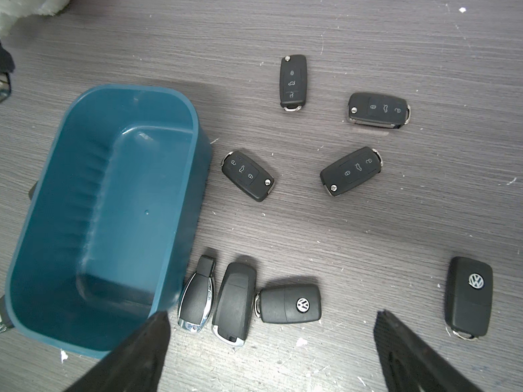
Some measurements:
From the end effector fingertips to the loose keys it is 6 in.
